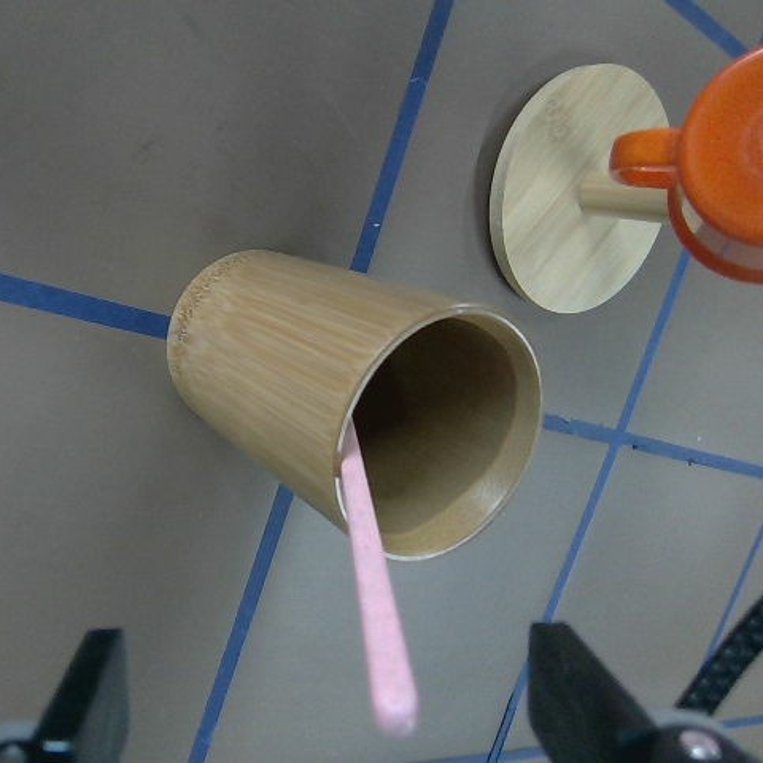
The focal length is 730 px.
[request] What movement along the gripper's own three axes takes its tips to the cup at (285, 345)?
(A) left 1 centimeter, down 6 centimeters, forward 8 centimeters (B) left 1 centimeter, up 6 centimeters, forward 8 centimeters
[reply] (B) left 1 centimeter, up 6 centimeters, forward 8 centimeters
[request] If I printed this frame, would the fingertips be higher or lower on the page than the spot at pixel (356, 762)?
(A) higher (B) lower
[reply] (A) higher
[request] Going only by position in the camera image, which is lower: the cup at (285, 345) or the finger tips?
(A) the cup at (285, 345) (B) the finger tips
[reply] (B) the finger tips
